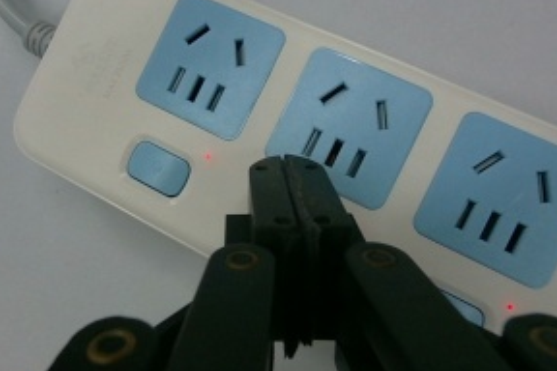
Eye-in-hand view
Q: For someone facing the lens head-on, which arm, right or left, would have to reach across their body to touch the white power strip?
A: left
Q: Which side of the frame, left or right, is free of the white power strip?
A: right
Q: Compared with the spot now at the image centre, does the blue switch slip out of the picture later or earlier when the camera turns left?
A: later
